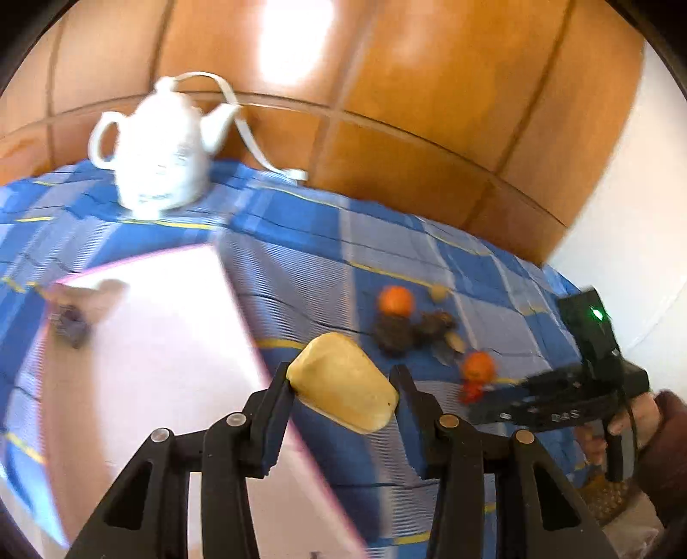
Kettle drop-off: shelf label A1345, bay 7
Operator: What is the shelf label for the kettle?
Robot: A1345
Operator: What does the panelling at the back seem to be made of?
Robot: Polished wood
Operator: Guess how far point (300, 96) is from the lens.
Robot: Roughly 36.8cm.
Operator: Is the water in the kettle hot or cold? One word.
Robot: Can't tell
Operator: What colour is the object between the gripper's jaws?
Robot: Pale yellow
